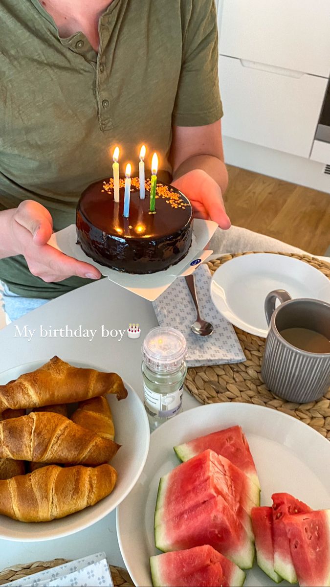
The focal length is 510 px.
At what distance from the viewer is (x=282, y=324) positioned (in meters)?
0.84

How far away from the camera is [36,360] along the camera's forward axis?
0.88 m

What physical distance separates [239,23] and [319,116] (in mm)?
616

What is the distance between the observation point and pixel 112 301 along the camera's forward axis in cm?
101

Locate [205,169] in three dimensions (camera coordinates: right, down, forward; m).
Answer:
(0.10, -0.30, 1.21)

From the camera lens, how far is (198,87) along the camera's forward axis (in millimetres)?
1200

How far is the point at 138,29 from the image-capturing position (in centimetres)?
104

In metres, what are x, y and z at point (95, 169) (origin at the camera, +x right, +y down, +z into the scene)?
(-0.15, -0.27, 1.10)

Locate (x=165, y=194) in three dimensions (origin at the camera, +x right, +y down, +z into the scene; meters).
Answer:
(0.00, -0.18, 0.91)

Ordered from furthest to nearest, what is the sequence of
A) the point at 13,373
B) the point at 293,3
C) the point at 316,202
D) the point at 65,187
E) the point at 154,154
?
the point at 316,202
the point at 293,3
the point at 65,187
the point at 154,154
the point at 13,373

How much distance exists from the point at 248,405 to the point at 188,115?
0.75 metres

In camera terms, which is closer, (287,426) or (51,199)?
(287,426)

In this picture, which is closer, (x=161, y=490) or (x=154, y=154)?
(x=161, y=490)

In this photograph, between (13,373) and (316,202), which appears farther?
(316,202)

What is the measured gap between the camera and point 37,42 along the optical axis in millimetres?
922

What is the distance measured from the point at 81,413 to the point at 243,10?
7.98 ft

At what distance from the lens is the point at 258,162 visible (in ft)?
10.0

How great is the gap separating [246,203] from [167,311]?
79.6 inches

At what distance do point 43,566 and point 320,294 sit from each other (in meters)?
0.70

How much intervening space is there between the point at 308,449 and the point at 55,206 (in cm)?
70

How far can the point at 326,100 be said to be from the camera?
2527 millimetres

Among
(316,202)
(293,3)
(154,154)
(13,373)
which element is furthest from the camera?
(316,202)

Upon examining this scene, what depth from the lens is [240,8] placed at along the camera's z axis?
8.23 ft
